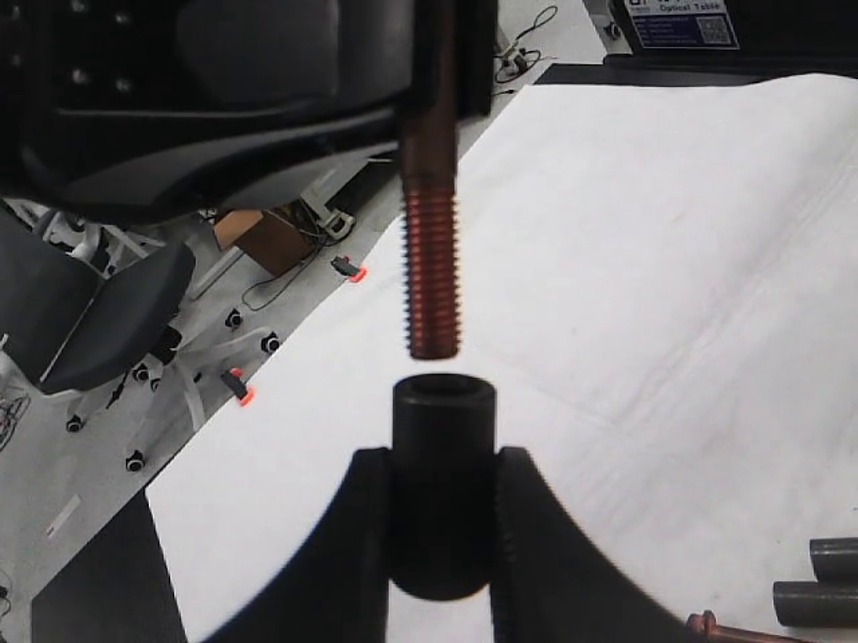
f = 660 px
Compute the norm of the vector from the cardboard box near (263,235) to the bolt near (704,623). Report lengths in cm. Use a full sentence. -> The 3D distance between the cardboard box near (263,235) and the bolt near (704,623) comes to 206.0 cm.
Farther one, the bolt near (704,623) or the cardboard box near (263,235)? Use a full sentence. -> Of the bolt near (704,623) and the cardboard box near (263,235), the more distant from the viewpoint is the cardboard box.
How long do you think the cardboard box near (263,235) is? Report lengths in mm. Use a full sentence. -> Along its longest axis, the cardboard box near (263,235) measures 293 mm.
